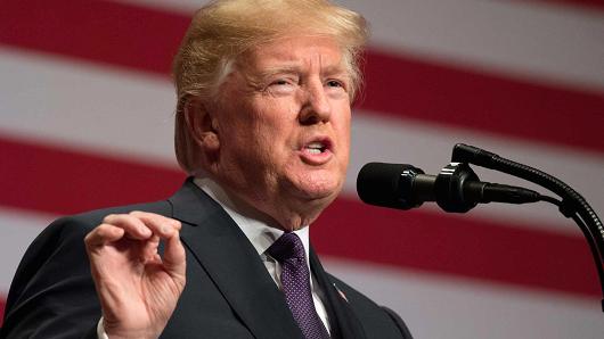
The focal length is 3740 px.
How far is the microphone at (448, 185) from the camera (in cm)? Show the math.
Edges: (357, 193), (542, 195)
True span across the line of sight ≈ 16.6 cm
Span in pixels = √((542 − 357)² + (195 − 193)²) = 185 px
Depth = focal length × true span / span in pixels = 3740 × 16.6 / 185 = 335.6 cm
